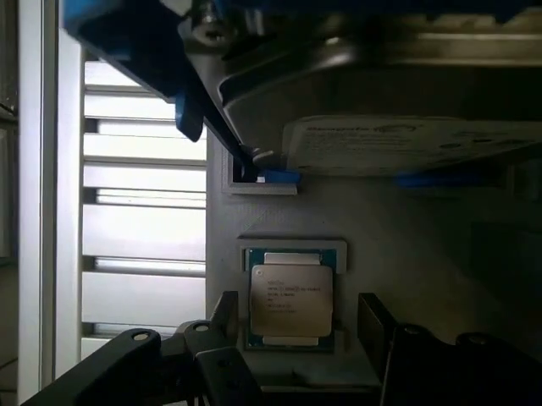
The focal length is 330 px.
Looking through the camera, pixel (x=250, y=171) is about 157 mm away.
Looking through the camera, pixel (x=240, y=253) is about 174 mm away.
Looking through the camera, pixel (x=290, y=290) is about 170 mm away.
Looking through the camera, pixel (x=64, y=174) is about 190 mm away.
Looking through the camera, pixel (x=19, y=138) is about 187 mm away.
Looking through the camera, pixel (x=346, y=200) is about 180 mm away.
